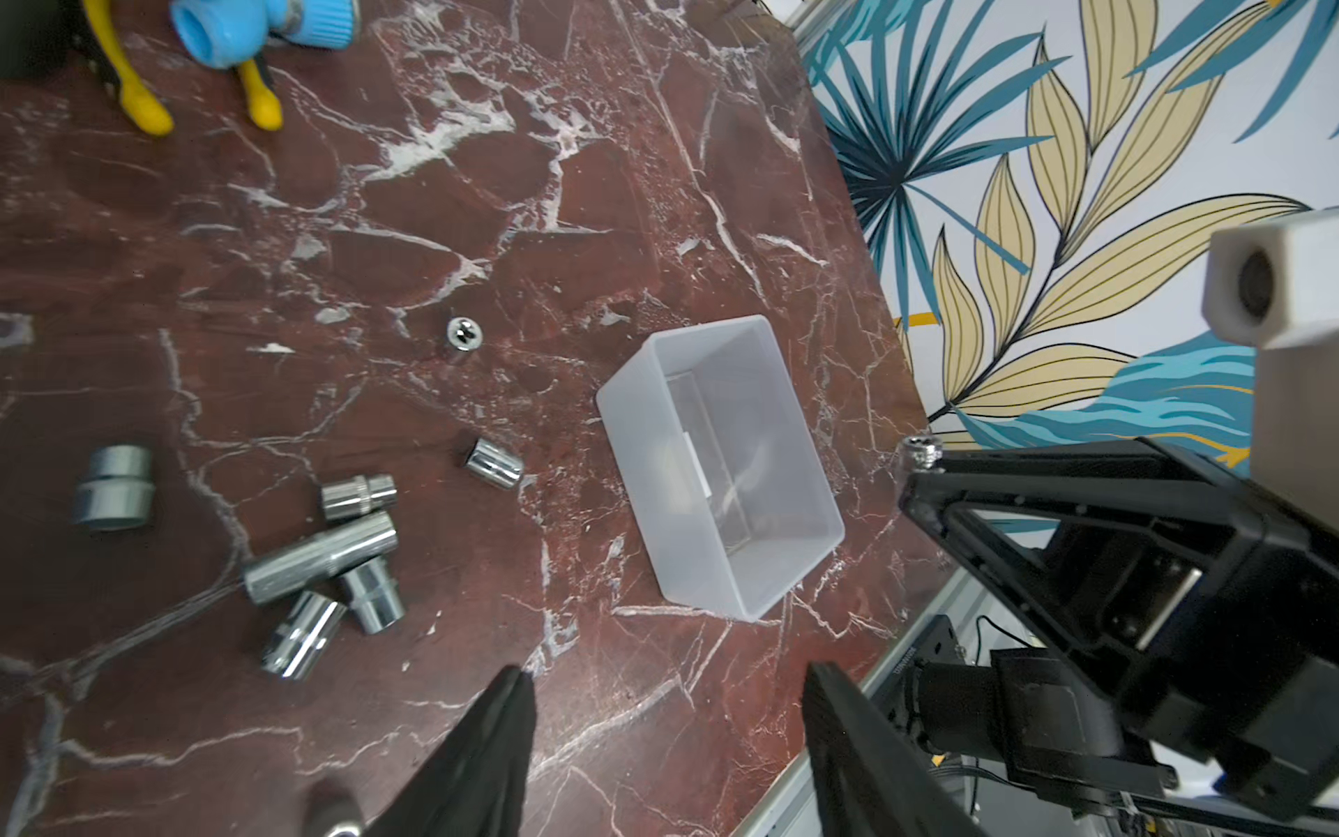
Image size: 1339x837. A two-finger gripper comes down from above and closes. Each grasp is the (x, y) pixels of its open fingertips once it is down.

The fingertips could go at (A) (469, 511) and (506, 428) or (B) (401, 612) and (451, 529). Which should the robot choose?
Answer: A

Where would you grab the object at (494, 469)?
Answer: [[471, 503], [506, 435]]

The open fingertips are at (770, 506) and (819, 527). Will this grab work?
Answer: Yes

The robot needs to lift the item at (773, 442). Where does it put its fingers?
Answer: [[648, 310], [689, 393]]

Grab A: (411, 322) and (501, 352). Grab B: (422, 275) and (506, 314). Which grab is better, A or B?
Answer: A

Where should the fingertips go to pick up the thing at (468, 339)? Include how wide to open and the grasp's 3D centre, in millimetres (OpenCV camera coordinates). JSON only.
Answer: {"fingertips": [[422, 321], [490, 369]], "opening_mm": 39, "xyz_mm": [-109, -35, 243]}

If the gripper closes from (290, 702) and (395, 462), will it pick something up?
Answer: Yes

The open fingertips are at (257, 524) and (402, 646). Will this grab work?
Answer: Yes

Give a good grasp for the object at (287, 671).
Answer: [[204, 592], [420, 555]]

